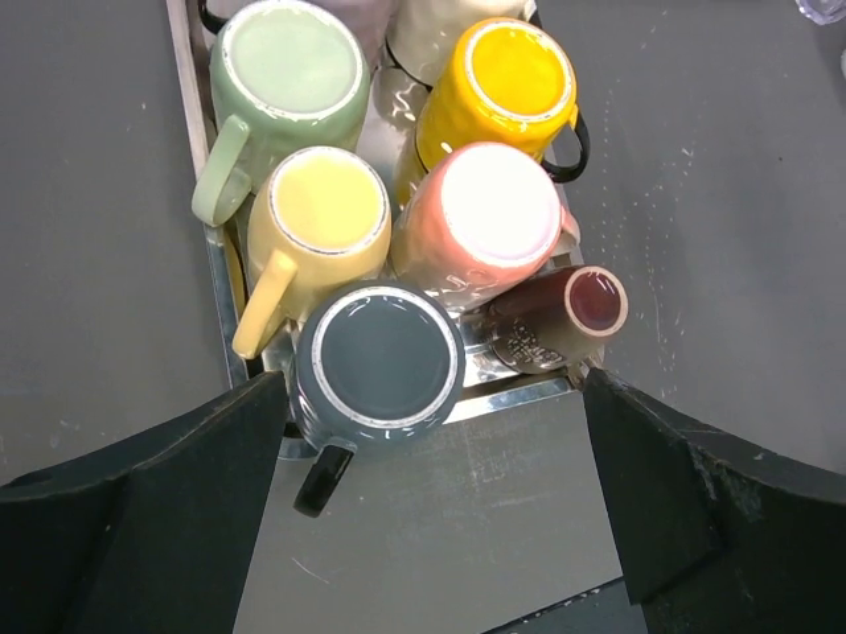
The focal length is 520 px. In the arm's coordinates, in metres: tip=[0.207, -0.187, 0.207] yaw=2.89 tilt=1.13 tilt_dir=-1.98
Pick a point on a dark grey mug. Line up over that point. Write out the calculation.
Dark grey mug: at (381, 361)
Going straight down, the gripper lands at: (371, 406)
Error right in the picture ≈ 0.005 m
Error up in the picture ≈ 0.021 m
Picture right, in the arm's axes = (cos(yaw), sin(yaw)) = (cos(2.89), sin(2.89)) = (-0.969, 0.249)
Picture up, in the arm's axes = (-sin(yaw), cos(yaw)) = (-0.249, -0.969)
Move = error right × picture right + error up × picture up = 0.005 × (-0.969, 0.249) + 0.021 × (-0.249, -0.969) = (-0.010, -0.019) m
Goal = tip + move = (0.207, -0.187) + (-0.010, -0.019) = (0.197, -0.206) m
Length of the move = √((-0.010)² + (-0.019)²) = 0.021 m
Lined up before the move (within 0.02 m)? 0.021 ≥ 0.02, so no
